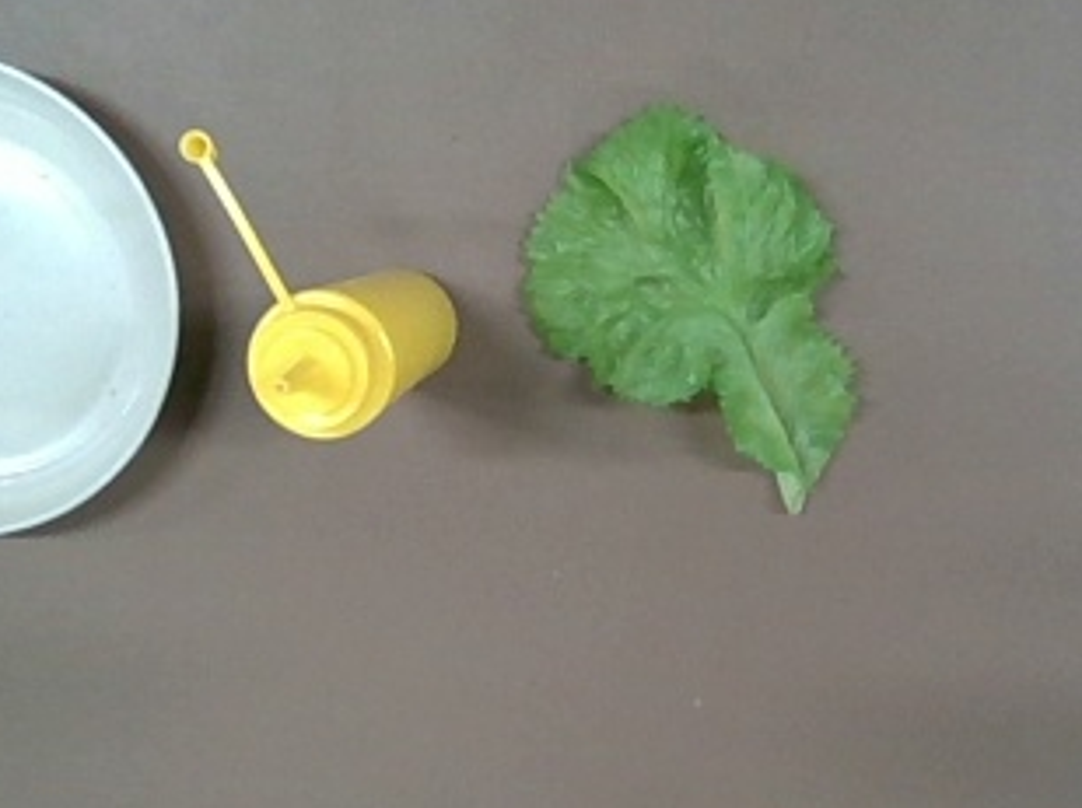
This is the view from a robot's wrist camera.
### If this photo were mirrored left to right, would the yellow squeeze bottle at pixel (337, 351) end up on the right half? Return JSON.
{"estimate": "yes"}

### If the yellow squeeze bottle at pixel (337, 351) and the lettuce leaf swapped places, which one would move rightward in the picture, the yellow squeeze bottle at pixel (337, 351) or the lettuce leaf? Return JSON.
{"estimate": "the yellow squeeze bottle"}

